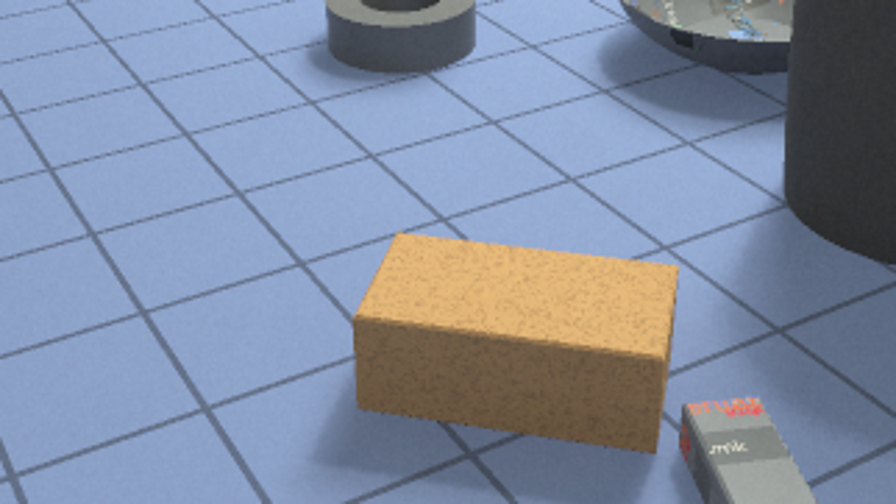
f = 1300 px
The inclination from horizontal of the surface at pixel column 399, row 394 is 90 deg.
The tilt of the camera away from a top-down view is 57 deg.
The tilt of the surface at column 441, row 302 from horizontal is 0 deg.
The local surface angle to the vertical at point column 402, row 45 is 0 deg.
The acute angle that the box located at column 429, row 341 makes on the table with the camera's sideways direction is 13 deg.
